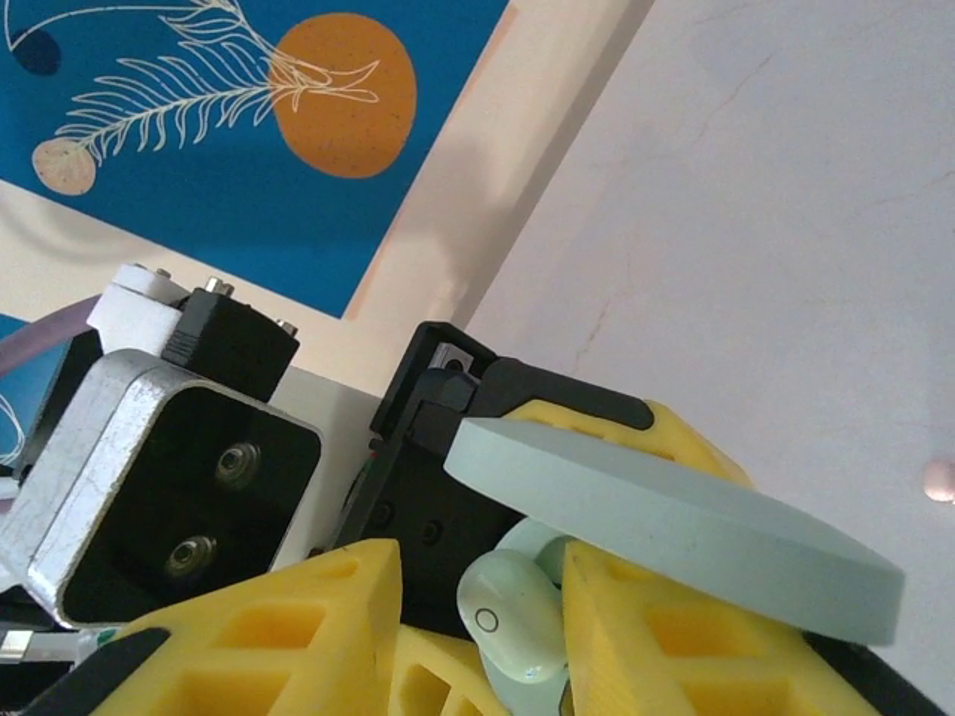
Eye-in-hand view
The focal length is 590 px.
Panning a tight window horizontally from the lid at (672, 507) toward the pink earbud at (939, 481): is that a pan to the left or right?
Right.
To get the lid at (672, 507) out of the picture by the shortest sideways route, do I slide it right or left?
Right.
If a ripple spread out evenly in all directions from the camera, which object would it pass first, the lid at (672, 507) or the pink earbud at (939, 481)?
The lid.
